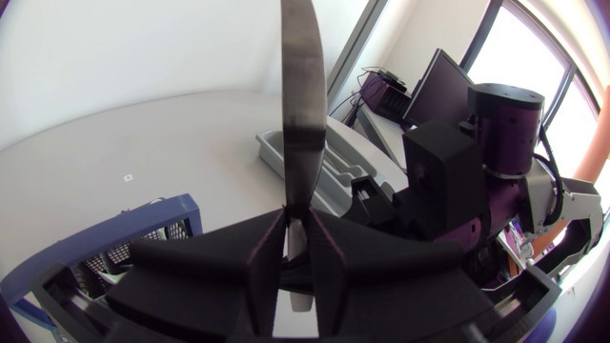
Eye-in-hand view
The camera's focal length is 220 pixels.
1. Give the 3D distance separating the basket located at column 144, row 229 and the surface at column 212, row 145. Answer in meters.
0.412 meters
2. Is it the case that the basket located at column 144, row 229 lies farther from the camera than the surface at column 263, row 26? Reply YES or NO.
NO
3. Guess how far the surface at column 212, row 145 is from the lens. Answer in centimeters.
49.8 centimeters
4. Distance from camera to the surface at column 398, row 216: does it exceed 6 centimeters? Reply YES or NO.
YES
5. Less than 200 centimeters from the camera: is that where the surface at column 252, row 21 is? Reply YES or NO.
YES
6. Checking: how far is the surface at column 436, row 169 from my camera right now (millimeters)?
91 millimeters
